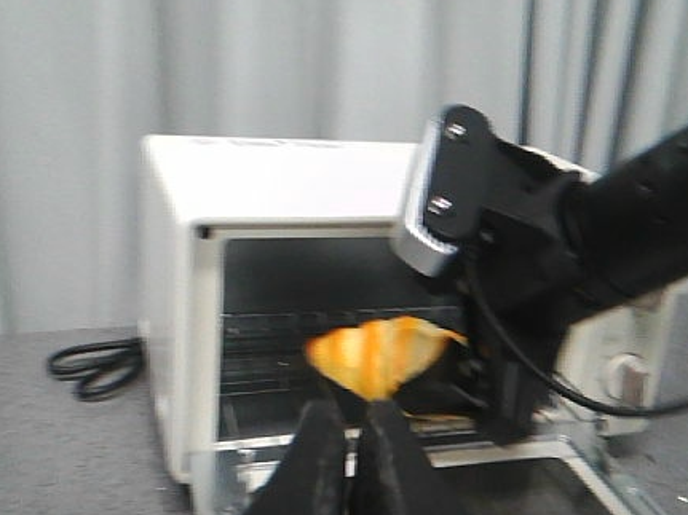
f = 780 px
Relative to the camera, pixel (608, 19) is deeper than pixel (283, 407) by 273 millimeters.
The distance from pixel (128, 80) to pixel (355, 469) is 627 millimeters.
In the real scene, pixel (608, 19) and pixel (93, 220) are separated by 566 millimeters, point to point.
